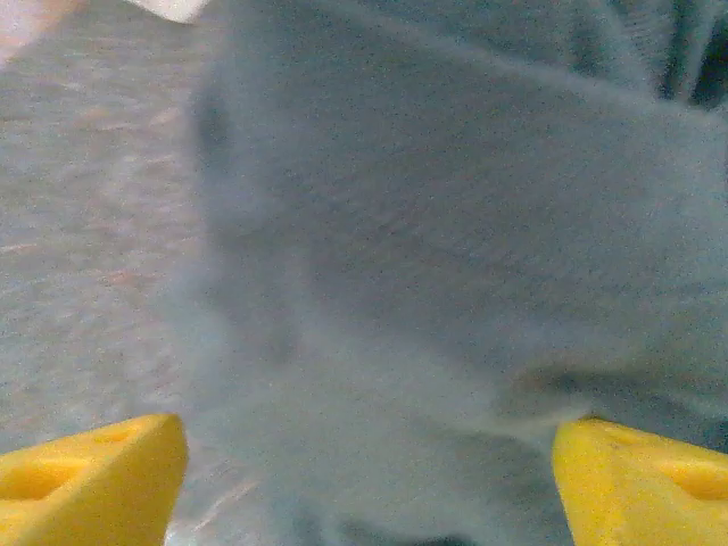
The distance from the camera to the surface at x=118, y=65 comes out to 40.5 cm.
From the lens, the surface at x=692, y=480 is about 7.1 cm away.
The camera sees the surface at x=47, y=323 at a depth of 28.8 cm.
When the surface at x=155, y=389 and the surface at x=11, y=339 are compared by distance to the camera, the closer is the surface at x=155, y=389.
Along the camera's viewing axis, the surface at x=173, y=257 is 28.9 cm out.
The surface at x=137, y=286 has a depth from the camera of 28.6 cm.
The actual distance between the surface at x=11, y=339 and the surface at x=137, y=286 is close to 9.2 cm.
